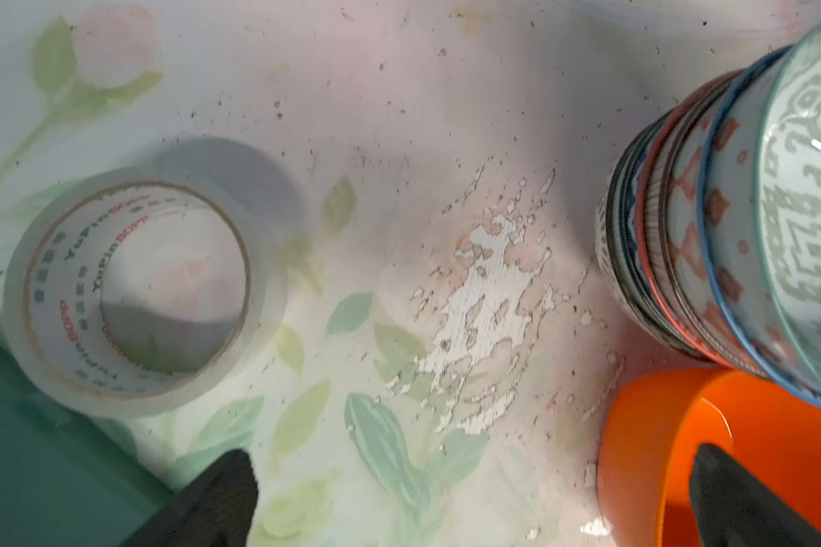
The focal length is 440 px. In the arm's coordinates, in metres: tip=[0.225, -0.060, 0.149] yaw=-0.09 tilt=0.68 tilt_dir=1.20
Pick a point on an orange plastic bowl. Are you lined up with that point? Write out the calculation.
Orange plastic bowl: pixel (812, 451)
Where the gripper would land if lowered straight down: (401, 365)
Gap right in the picture ~ 0.203 m
Gap up in the picture ~ -0.039 m
Picture right, in the arm's axes = (cos(yaw), sin(yaw)) = (cos(-0.09), sin(-0.09)) = (0.996, -0.090)
Picture up, in the arm's axes = (-sin(yaw), cos(yaw)) = (0.090, 0.996)
Move = gap right * picture right + gap up * picture up = 0.203 * (0.996, -0.090) + (-0.039) * (0.090, 0.996) = (0.199, -0.057) m
New position = tip + move = (0.225, -0.060) + (0.199, -0.057) = (0.424, -0.117) m
Length of the move = sqrt(0.199**2 + (-0.057)**2) = 0.207 m
Lined up (within 0.02 m)? 0.207 >= 0.02, so no
